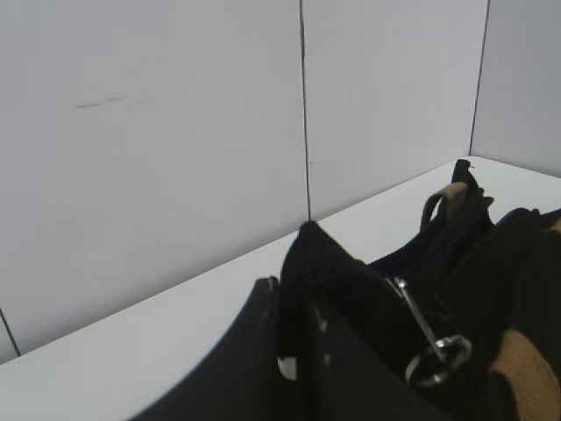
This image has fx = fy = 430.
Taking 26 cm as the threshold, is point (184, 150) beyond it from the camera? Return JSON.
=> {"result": true}
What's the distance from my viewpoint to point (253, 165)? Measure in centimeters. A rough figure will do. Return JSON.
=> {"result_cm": 59}
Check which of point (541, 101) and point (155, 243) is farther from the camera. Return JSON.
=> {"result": "point (541, 101)"}
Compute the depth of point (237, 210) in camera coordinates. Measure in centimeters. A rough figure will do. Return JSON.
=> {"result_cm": 60}
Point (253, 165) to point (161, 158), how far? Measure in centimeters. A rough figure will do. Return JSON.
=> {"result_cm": 13}
